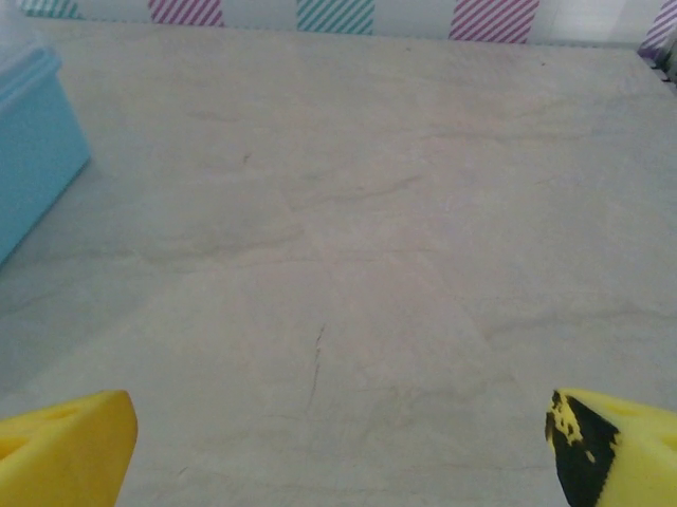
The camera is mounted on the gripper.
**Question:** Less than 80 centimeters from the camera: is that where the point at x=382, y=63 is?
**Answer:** Yep

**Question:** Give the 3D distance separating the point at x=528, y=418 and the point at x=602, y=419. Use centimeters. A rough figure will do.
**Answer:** 12 centimeters

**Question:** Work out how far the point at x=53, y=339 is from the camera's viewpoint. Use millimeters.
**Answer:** 201 millimeters

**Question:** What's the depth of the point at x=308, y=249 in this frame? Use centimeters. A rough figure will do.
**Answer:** 24 centimeters

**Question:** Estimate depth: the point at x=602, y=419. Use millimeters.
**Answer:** 75 millimeters

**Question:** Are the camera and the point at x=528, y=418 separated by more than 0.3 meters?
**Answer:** Nope

